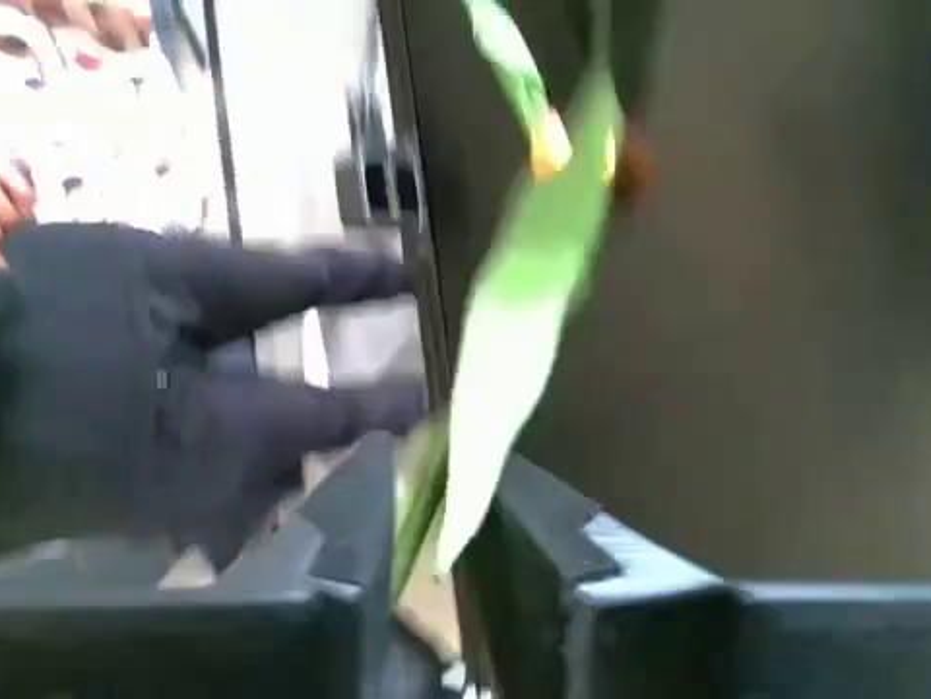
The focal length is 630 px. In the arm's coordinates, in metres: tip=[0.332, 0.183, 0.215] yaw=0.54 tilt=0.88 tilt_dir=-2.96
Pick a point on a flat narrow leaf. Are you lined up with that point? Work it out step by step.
Flat narrow leaf: pixel (513, 350)
Going straight down, the gripper lands at: (808, 367)
Gap right in the picture ≈ 0.015 m, ignoring height (the point only appears left of the landing spot because of the viewpoint)
Gap up in the picture ≈ 0.020 m
Picture right, in the arm's axes = (cos(yaw), sin(yaw)) = (cos(0.54), sin(0.54)) = (0.858, 0.514)
Picture up, in the arm's axes = (-sin(yaw), cos(yaw)) = (-0.514, 0.858)
Move = gap right × picture right + gap up × picture up = 0.015 × (0.858, 0.514) + 0.020 × (-0.514, 0.858) = (0.003, 0.025) m
Target = tip + move = (0.332, 0.183) + (0.003, 0.025) = (0.335, 0.208) m
Distance to move = √(0.003² + 0.025²) = 0.025 m
Lined up (within 0.02 m)? 0.025 ≥ 0.02, so no
